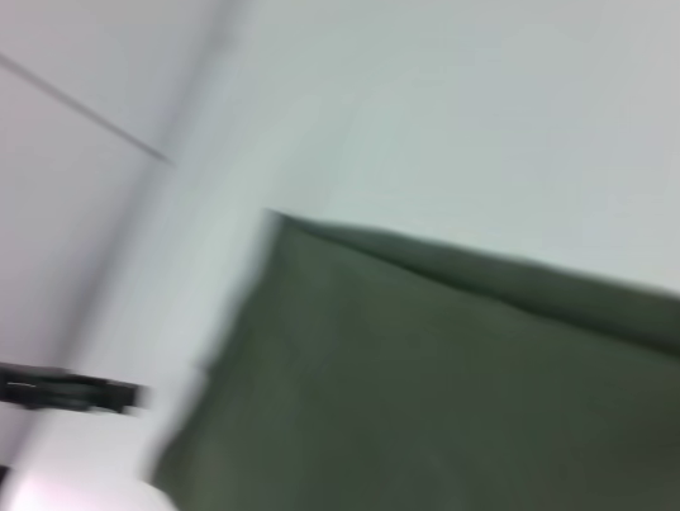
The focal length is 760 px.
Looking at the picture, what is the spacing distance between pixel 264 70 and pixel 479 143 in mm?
359

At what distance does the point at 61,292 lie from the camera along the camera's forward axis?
0.897m

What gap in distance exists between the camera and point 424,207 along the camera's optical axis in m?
0.506

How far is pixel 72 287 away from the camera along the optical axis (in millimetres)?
903

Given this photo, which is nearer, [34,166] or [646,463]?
[646,463]

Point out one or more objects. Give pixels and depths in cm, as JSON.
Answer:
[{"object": "shirt", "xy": [466, 398], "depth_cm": 41.4}]

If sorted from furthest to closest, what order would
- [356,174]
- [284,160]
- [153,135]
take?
1. [153,135]
2. [284,160]
3. [356,174]

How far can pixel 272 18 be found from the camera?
816 millimetres

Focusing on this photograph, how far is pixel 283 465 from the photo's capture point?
50.4 cm

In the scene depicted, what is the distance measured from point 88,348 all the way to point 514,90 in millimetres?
560

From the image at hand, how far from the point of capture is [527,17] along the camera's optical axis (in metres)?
0.505

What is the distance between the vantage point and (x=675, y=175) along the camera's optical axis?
1.222 ft

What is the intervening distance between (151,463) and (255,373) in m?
0.152

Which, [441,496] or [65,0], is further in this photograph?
[65,0]

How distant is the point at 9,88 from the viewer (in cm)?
83.9

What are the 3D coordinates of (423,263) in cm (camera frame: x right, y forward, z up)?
(5.3, 48.4, -0.5)

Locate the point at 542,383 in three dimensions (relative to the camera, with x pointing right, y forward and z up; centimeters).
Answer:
(10.1, 38.2, -6.3)

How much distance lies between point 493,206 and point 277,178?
269mm
